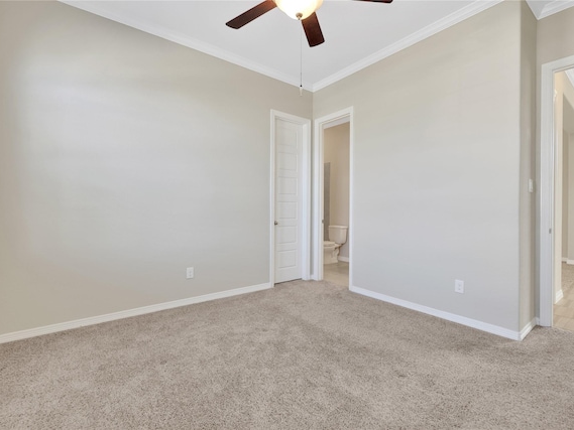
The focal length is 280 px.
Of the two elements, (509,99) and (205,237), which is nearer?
(509,99)

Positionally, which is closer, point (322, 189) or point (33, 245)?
point (33, 245)

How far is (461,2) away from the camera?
2469 millimetres

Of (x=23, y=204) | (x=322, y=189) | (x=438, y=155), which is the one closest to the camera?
(x=23, y=204)

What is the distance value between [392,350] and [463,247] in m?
1.22

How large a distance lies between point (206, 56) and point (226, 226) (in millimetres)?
1943

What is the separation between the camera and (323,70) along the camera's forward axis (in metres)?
3.73

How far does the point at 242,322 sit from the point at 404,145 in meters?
2.48

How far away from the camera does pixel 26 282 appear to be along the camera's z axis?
91.4 inches

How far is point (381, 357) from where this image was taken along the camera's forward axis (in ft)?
6.60

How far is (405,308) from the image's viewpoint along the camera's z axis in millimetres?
3031

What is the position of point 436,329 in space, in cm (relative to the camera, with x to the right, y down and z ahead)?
(131, 101, 249)

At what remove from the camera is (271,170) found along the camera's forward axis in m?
3.75

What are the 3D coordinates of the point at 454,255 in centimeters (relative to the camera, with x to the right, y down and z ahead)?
(159, 38, 268)

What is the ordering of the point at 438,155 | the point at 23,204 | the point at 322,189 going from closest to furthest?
1. the point at 23,204
2. the point at 438,155
3. the point at 322,189

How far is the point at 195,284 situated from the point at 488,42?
366 centimetres

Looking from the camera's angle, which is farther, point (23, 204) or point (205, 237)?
point (205, 237)

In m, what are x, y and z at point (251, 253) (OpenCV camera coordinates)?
(-0.45, 0.49, 3.61)

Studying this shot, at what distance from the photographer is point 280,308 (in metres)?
3.02

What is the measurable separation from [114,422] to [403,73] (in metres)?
3.74

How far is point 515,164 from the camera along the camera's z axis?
7.52 feet

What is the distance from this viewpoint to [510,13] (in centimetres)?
232

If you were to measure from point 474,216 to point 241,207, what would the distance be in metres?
2.45
